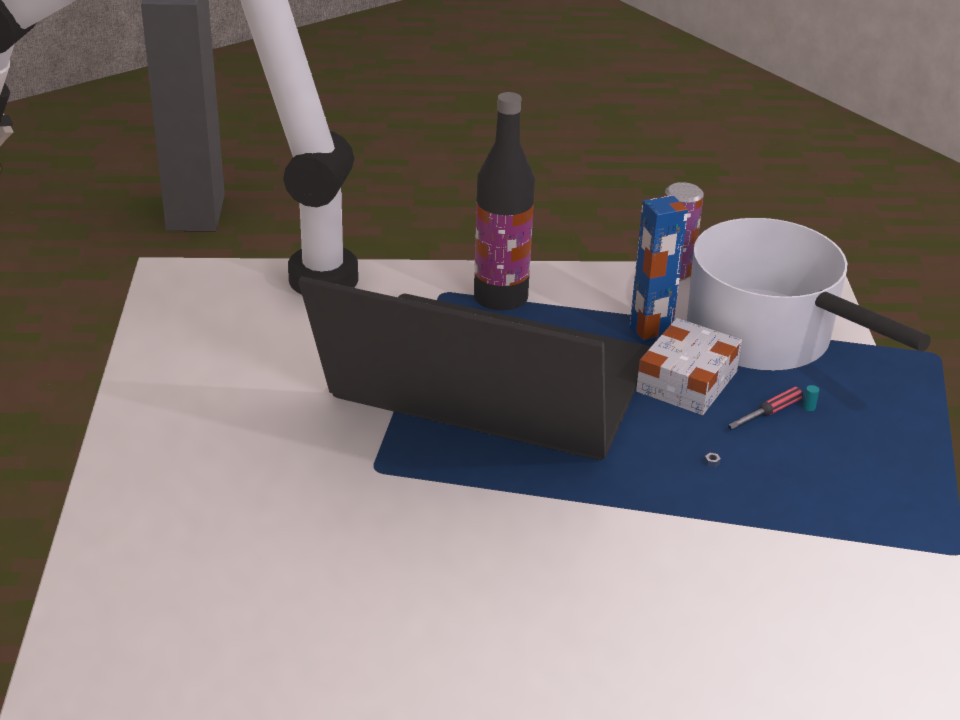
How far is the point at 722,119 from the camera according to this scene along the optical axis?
453.0 centimetres

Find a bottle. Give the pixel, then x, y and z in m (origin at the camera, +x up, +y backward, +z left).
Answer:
(504,215), at (0.190, -1.928, -0.032)

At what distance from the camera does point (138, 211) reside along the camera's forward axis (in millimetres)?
3974

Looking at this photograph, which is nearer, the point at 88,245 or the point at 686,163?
the point at 88,245

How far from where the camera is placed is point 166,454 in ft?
5.726

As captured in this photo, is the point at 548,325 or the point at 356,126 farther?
the point at 356,126

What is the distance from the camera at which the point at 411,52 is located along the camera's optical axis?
15.982ft

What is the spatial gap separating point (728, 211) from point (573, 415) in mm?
2483

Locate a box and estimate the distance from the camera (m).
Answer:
[688,366], 1.832 m

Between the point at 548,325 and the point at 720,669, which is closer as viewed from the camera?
the point at 720,669

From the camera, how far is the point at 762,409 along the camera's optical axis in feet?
5.998

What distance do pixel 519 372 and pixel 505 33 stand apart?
354.3 cm

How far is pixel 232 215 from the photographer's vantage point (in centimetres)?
397.1

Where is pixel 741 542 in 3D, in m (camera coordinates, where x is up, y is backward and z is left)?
(-0.205, -1.648, -0.293)

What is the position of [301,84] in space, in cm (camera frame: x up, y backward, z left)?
(35.1, -187.2, 22.7)

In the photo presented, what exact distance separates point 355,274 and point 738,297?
0.531m

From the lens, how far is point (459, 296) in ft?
6.695

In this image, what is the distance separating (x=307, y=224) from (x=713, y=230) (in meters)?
0.549

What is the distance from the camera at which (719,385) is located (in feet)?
6.098
